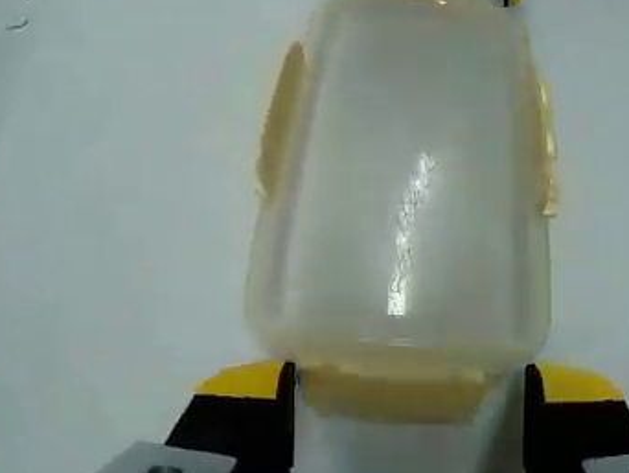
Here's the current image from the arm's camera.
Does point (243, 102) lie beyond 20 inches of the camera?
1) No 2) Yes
1) No
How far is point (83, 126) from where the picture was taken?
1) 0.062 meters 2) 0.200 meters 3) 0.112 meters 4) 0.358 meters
2) 0.200 meters
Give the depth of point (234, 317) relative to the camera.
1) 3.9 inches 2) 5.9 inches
2) 5.9 inches
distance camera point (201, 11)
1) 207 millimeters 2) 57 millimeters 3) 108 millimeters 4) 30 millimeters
1) 207 millimeters
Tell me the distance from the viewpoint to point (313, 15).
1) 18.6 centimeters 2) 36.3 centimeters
1) 18.6 centimeters
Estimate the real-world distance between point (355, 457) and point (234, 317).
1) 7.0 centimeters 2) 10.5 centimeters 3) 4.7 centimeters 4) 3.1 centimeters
1) 7.0 centimeters
